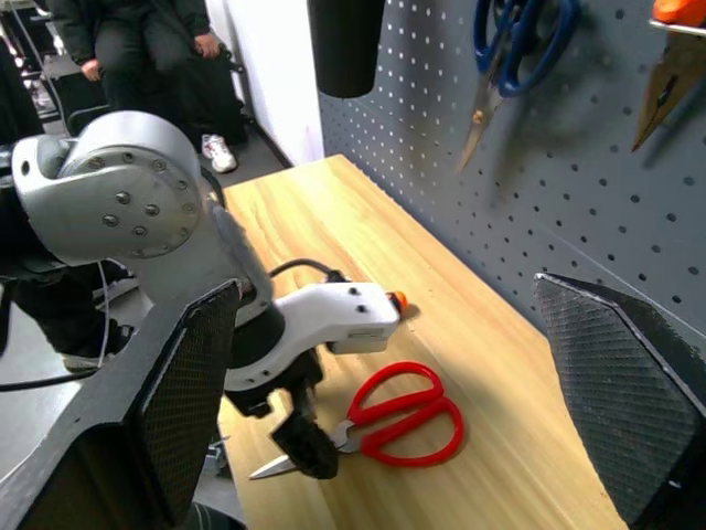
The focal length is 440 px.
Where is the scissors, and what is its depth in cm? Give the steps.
Pixel: (435, 403)
Edges: (357, 393), (455, 453)
Size in the image = sqrt((455 - 357)^2 + (453 - 393)^2) = 115 px
Physical size: about 9.1 cm
Distance = focal length * physical size / size in the image = 440 * 9.1 / 115 = 34.8 cm
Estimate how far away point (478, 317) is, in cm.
42.1
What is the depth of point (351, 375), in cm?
38.9
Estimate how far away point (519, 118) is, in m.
0.349
